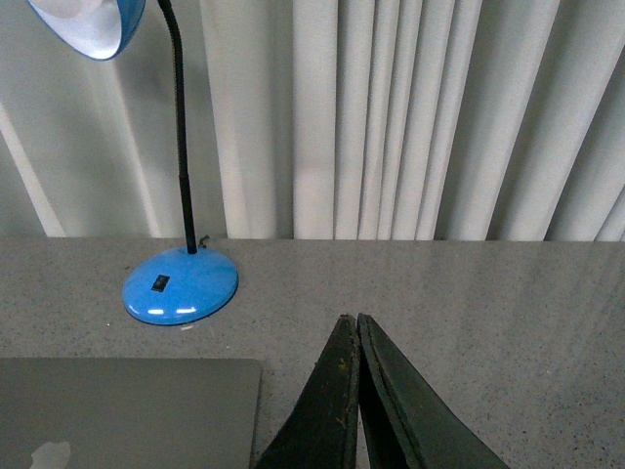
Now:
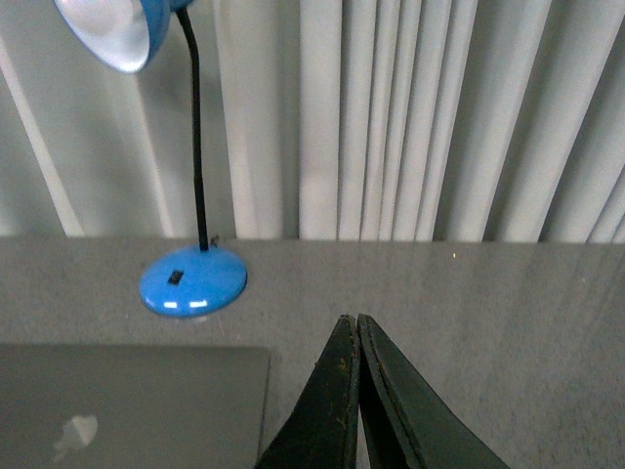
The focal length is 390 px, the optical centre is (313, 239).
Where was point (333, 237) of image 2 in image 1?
[330, 237]
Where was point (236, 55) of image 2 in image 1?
[224, 42]
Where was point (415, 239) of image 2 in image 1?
[416, 239]
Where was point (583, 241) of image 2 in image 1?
[591, 240]
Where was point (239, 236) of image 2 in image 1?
[230, 236]
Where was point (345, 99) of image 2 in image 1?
[342, 90]
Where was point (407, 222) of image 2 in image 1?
[408, 220]
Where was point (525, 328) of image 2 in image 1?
[534, 335]
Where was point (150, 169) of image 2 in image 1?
[134, 165]
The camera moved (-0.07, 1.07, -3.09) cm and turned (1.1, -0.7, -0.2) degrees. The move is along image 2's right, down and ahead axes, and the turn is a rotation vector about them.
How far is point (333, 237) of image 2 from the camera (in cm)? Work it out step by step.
In image 1: (330, 237)
Lens distortion: small
Without the rotation = (330, 237) rotated by (-1.1, 0.7, 0.2) degrees = (335, 245)
Shift in y = 245 - 237 = 8 px, too small to triangulate
Estimated depth ≈ 60.4 cm
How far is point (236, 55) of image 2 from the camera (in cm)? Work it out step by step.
In image 1: (224, 42)
Lens distortion: small
Without the rotation = (224, 42) rotated by (-1.1, 0.7, 0.2) degrees = (230, 52)
Shift in x = 230 - 236 = -6 px, too small to triangulate
Estimated depth ≈ 46.2 cm
